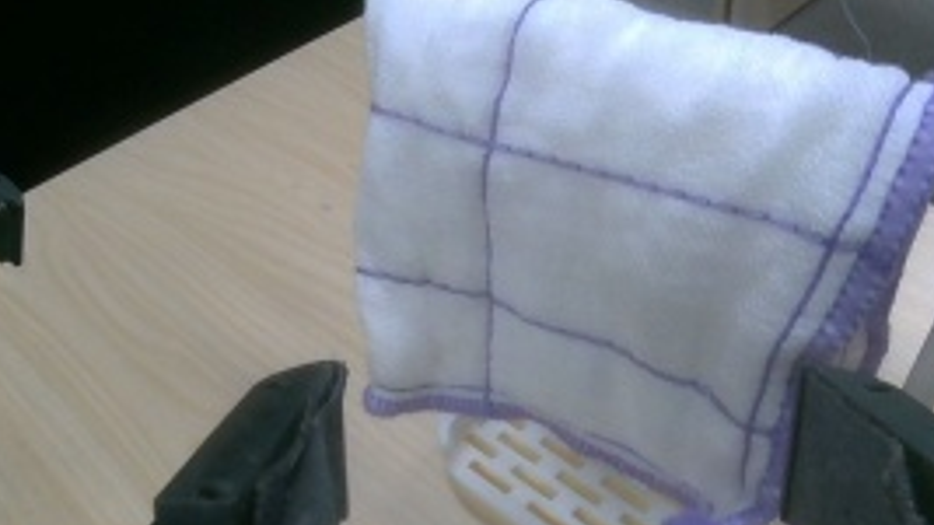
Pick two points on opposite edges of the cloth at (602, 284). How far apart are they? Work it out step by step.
True span: about 10.7 cm
Endpoints: (562, 435), (674, 23)
Apparent span = sqrt((674 - 562)^2 + (435 - 23)^2) = 427 px
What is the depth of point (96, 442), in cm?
36.3
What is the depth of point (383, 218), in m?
0.197
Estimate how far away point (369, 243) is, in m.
0.205
